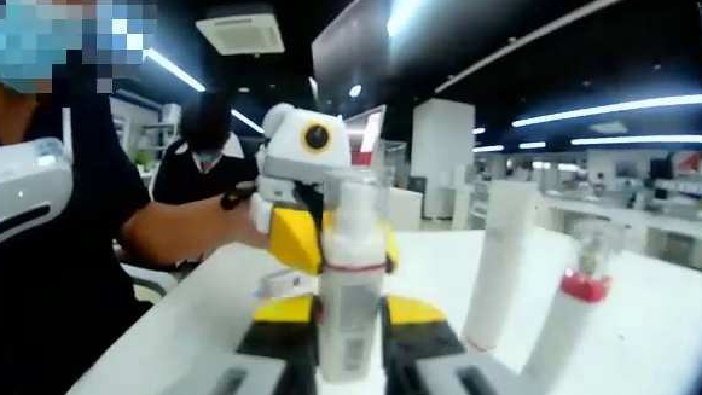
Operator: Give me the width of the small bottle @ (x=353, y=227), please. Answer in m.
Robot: About 0.03 metres
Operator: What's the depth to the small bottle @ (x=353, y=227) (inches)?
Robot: About 4 inches
